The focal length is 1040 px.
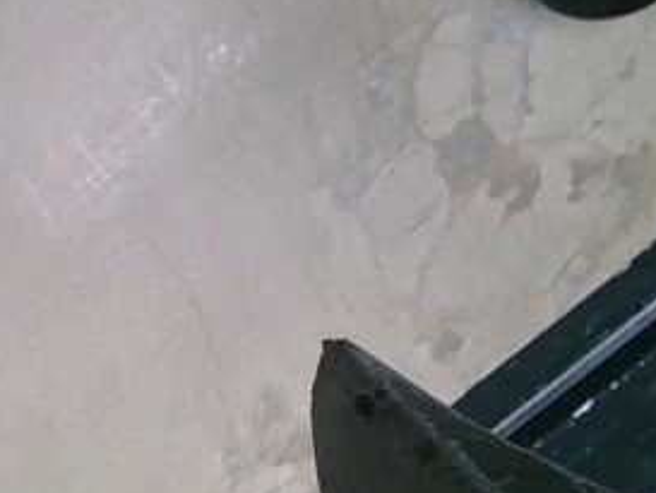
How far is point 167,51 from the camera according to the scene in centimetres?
32.2

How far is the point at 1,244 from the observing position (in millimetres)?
318

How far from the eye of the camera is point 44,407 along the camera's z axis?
345 mm

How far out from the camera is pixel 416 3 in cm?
35.6

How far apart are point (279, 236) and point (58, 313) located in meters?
0.081

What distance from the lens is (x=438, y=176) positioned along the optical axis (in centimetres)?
38.4

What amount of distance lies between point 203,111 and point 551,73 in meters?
0.132

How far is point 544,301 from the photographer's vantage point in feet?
1.397

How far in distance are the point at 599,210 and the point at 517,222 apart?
0.118ft

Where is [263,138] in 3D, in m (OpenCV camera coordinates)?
(-0.023, -0.036, 0.347)

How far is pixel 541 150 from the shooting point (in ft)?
1.315

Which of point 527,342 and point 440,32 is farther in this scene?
point 527,342

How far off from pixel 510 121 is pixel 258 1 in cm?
10.9

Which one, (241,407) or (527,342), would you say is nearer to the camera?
(241,407)

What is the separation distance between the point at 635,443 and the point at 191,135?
24.2 cm

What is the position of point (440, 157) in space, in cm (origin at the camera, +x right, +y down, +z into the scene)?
(3.7, -3.2, 38.2)

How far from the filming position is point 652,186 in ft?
1.409

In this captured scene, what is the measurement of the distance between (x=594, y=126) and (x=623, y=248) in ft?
0.180

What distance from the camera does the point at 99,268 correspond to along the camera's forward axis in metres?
0.337

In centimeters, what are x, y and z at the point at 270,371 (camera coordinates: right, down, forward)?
(-2.3, 4.5, 38.1)
